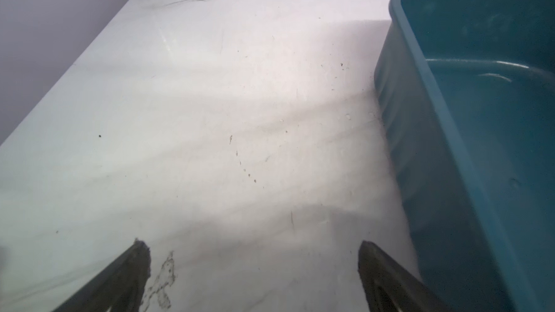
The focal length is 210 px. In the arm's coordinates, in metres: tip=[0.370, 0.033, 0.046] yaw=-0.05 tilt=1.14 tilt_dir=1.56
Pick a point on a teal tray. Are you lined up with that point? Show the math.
Teal tray: pixel (467, 69)
Where the gripper would land, going straight down: (259, 268)
Gap right in the image ≈ 0.181 m
Gap up in the image ≈ 0.130 m
Image right, in the arm's axes = (cos(yaw), sin(yaw)) = (cos(-0.05), sin(-0.05)) = (0.999, -0.050)
Image up, in the arm's axes = (-sin(yaw), cos(yaw)) = (0.050, 0.999)
Move = gap right * image right + gap up * image up = 0.181 * (0.999, -0.050) + 0.130 * (0.050, 0.999) = (0.187, 0.121) m
Target = tip + move = (0.370, 0.033) + (0.187, 0.121) = (0.557, 0.154) m
Length of the move = sqrt(0.187^2 + 0.121^2) = 0.223 m
Lined up (within 0.02 m)? 0.223 >= 0.02, so no
